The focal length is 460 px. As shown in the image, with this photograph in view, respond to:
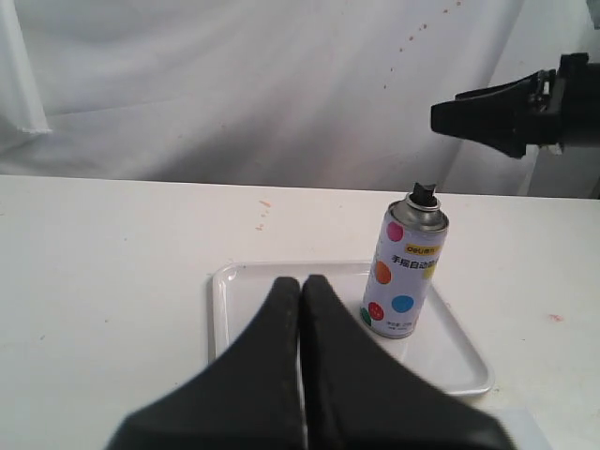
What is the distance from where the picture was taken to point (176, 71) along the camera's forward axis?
77.3 centimetres

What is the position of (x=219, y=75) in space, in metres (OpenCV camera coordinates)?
(-0.132, -0.218, 0.784)

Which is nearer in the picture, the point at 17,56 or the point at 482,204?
the point at 17,56

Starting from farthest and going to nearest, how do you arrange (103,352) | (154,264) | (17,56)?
(17,56)
(154,264)
(103,352)

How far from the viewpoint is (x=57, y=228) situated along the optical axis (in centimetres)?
57.7

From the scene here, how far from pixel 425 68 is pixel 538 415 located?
599 mm

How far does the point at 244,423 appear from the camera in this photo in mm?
54

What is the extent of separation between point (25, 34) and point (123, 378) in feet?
1.876

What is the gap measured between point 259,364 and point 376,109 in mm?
821

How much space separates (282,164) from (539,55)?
50.5 cm

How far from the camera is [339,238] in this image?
64.1cm

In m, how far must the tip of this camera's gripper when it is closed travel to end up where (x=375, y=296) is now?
0.371

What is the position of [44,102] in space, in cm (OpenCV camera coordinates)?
(-41.4, -16.6, 76.2)

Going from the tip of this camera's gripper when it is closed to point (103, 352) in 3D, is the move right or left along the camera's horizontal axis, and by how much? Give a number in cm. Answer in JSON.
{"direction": "left", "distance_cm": 17.9}

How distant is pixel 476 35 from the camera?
819 millimetres

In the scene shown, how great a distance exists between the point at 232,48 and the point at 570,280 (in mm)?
610

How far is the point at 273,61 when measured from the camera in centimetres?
78.5

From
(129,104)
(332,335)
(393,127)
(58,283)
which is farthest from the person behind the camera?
(393,127)

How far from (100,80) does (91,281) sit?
0.398 meters

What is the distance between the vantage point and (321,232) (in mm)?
646

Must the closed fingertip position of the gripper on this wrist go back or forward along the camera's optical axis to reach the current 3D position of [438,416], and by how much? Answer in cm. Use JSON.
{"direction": "back", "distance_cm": 6.2}

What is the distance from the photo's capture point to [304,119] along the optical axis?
0.841 meters

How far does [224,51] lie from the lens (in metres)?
0.767

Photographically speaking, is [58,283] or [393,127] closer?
[58,283]

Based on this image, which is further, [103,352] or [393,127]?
[393,127]

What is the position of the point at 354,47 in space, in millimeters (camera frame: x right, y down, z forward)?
(98, -270, 796)

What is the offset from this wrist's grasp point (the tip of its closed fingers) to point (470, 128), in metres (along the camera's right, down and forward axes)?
(0.126, -0.088, 0.224)
